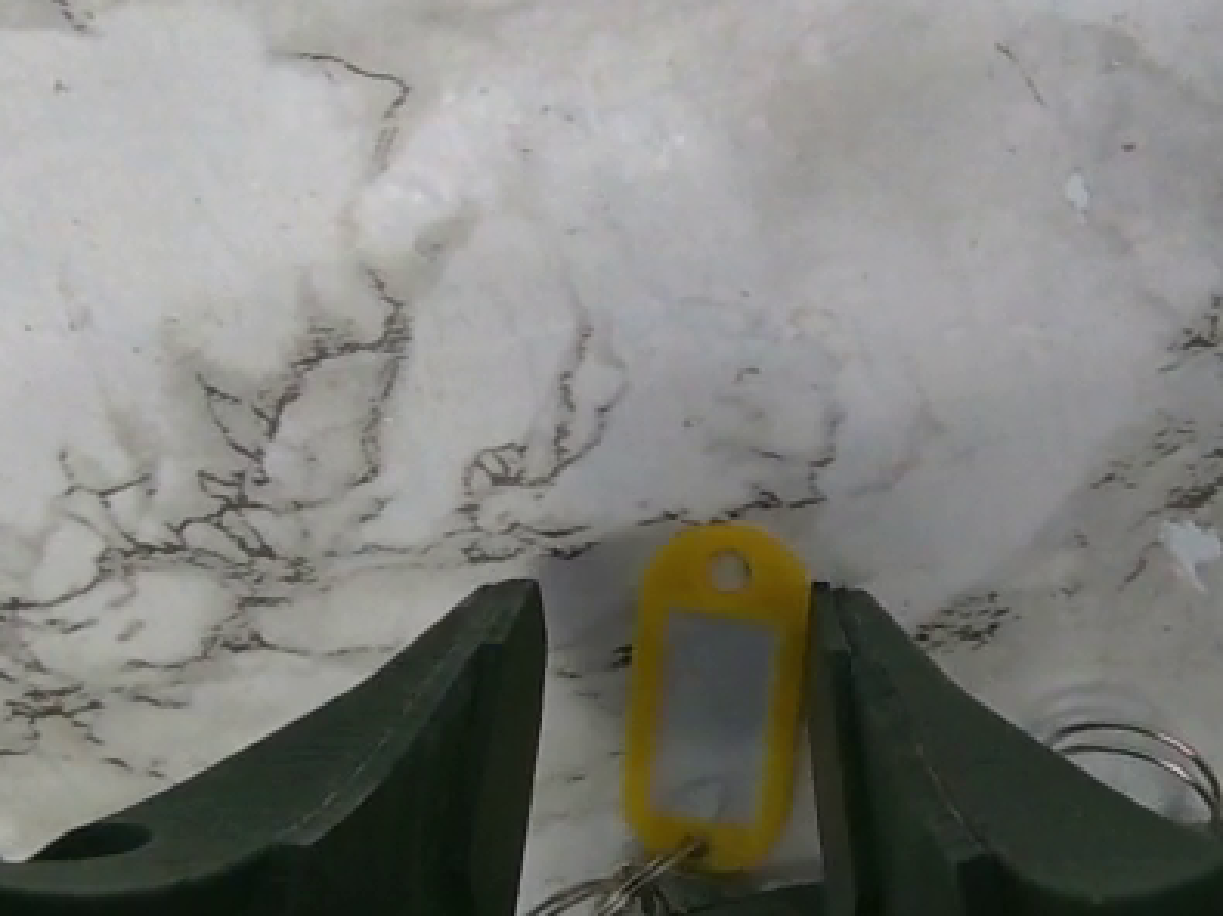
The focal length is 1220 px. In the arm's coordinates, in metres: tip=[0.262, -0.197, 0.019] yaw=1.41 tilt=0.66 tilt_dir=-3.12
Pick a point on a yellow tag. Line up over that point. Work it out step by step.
Yellow tag: pixel (719, 688)
Where the gripper would land: (681, 599)
Gap right in the image ≈ 0.005 m
Gap up in the image ≈ -0.011 m
Image right, in the arm's axes = (cos(yaw), sin(yaw)) = (cos(1.41), sin(1.41)) = (0.160, 0.987)
Image up, in the arm's axes = (-sin(yaw), cos(yaw)) = (-0.987, 0.160)
Move = gap right · image right + gap up · image up = 0.005 · (0.160, 0.987) + (-0.011) · (-0.987, 0.160) = (0.012, 0.003) m
Target = tip + move = (0.262, -0.197) + (0.012, 0.003) = (0.274, -0.194) m
Length of the move = √(0.012² + 0.003²) = 0.012 m
Lined up before the move (within 0.02 m)? 0.012 < 0.02, so yes
